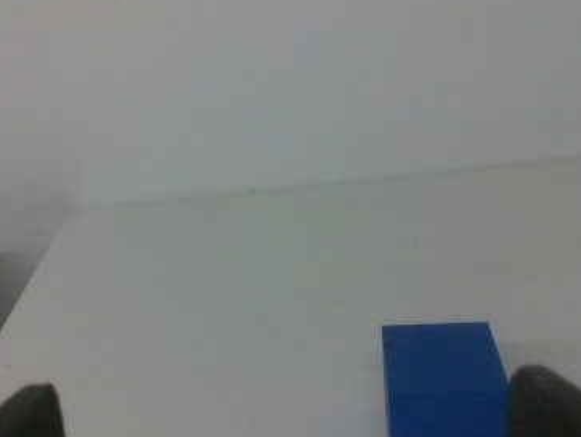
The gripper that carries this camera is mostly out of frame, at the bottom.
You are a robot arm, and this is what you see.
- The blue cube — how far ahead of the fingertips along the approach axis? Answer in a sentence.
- The blue cube is 16 centimeters ahead.
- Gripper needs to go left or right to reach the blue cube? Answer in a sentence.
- That's right.
